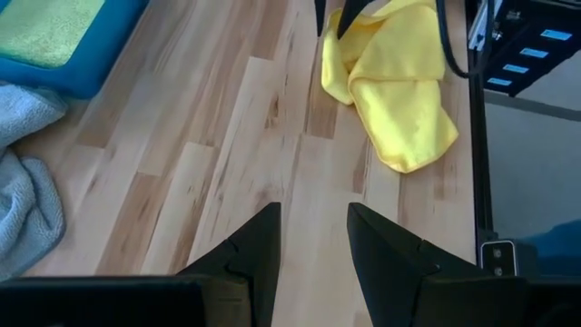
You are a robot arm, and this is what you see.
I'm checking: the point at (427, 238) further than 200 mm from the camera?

yes

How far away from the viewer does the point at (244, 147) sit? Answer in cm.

Roughly 35.7 cm from the viewpoint.

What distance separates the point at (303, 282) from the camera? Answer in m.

Somewhere near 0.308 m.

